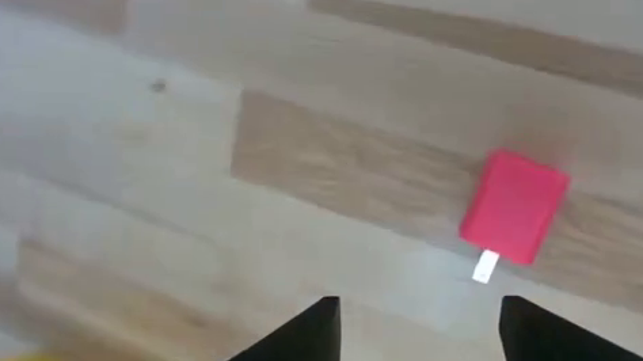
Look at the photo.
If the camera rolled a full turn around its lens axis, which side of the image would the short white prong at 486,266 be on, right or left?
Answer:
right
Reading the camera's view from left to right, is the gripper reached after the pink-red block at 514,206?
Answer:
no
